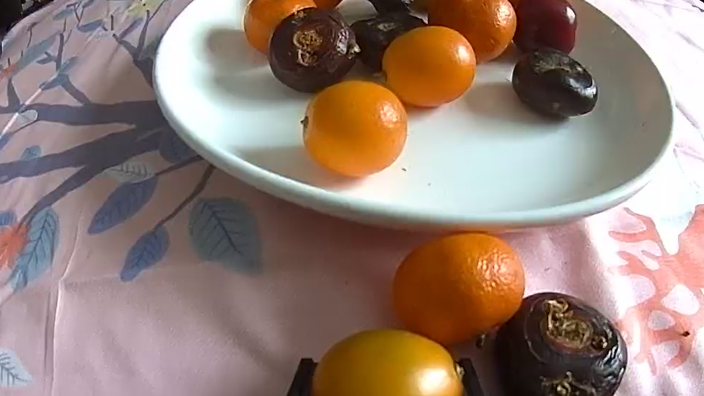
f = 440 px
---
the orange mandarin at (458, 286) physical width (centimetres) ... 3.8
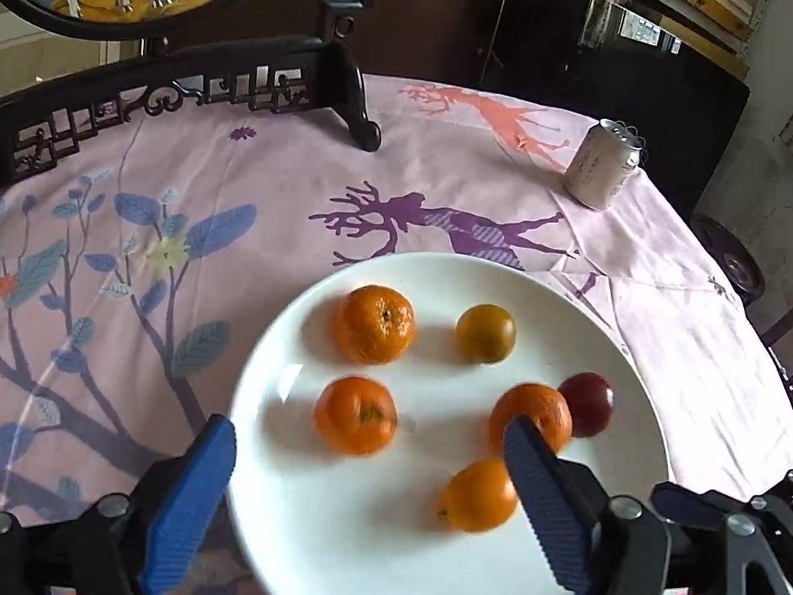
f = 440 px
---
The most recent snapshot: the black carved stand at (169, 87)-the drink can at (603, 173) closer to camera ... black carved stand
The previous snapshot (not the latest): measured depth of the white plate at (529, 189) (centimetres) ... 16.7
